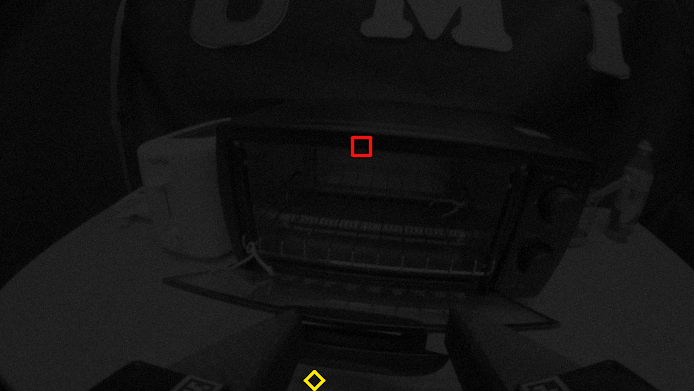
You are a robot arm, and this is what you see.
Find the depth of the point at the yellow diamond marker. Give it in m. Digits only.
0.193
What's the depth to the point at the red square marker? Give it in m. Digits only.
0.216
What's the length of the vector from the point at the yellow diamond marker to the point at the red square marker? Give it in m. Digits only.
0.209
